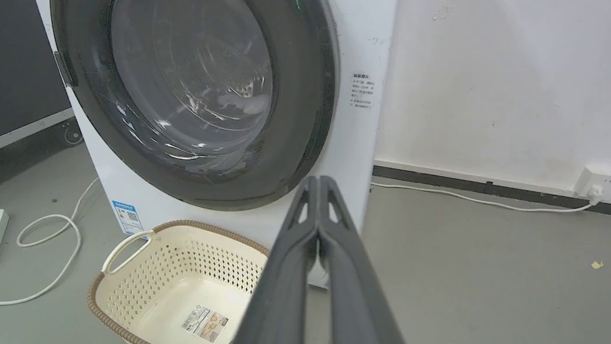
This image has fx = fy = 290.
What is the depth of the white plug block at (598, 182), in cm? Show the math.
Real size ≈ 10.1 cm
Edges: (595, 198), (602, 166)
Apparent size = √((602 - 595)² + (198 - 166)²) = 33 px
Depth = focal length · real size / apparent size = 290 · 10.1 / 33 = 88.8 cm
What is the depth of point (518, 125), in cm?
85.8
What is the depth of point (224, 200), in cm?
52.0
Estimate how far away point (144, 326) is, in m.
0.572
